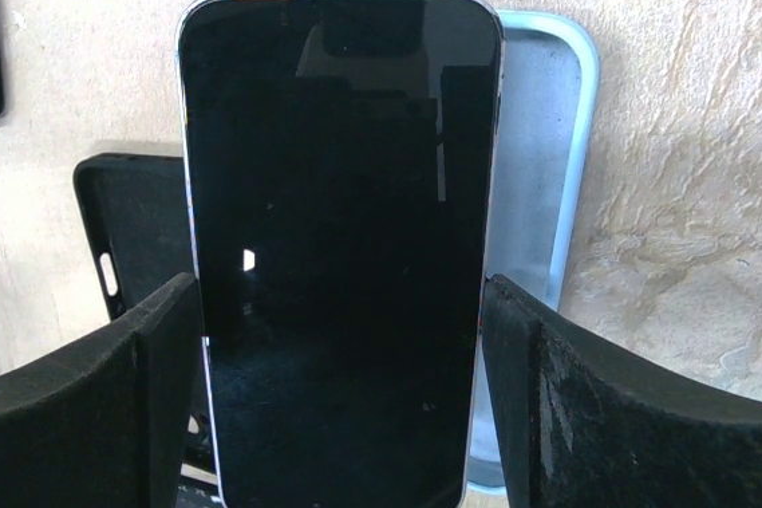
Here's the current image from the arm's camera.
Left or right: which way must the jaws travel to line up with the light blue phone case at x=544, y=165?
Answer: right
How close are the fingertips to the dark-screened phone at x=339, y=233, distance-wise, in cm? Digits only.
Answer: 1.9
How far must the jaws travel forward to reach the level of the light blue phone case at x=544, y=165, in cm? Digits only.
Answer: 2.2
